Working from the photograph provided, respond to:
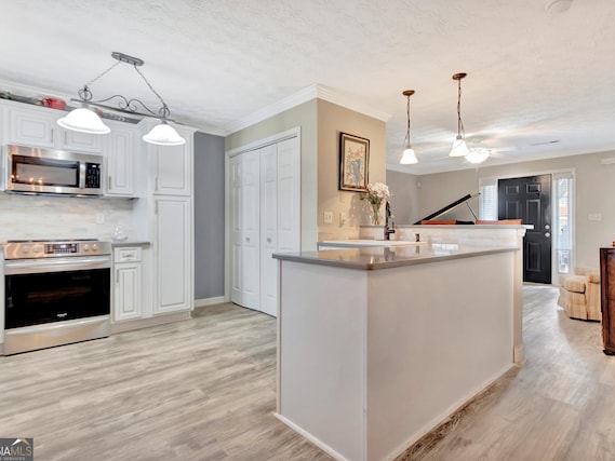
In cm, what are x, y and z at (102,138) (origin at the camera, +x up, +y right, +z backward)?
(95, -212, -343)

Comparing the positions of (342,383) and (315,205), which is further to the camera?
(315,205)

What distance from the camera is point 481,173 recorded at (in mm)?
6794

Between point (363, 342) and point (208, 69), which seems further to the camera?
point (208, 69)

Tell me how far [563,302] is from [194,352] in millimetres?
4413

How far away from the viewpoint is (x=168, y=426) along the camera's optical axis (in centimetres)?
176

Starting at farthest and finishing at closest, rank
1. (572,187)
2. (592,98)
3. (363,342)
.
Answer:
(572,187) > (592,98) > (363,342)

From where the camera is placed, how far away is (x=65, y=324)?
9.78 ft

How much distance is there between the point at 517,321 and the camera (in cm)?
255

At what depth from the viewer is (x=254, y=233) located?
4.15m

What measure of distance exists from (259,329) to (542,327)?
2.96 meters

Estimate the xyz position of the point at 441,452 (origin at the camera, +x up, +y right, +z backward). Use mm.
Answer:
(-1038, 625, -1534)

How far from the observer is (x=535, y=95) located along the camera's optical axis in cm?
333

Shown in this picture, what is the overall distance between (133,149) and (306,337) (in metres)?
3.11

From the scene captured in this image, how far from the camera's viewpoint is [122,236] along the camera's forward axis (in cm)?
360

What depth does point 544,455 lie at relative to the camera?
1522 millimetres

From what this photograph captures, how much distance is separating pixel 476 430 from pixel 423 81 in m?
2.75

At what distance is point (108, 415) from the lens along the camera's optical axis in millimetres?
1872

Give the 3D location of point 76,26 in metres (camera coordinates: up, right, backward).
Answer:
(1.37, -1.55, -2.23)

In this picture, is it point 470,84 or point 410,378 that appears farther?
point 470,84

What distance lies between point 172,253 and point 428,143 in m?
4.16

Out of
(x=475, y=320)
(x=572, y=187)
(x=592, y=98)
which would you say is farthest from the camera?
(x=572, y=187)

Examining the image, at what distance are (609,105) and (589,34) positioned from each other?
1.91m
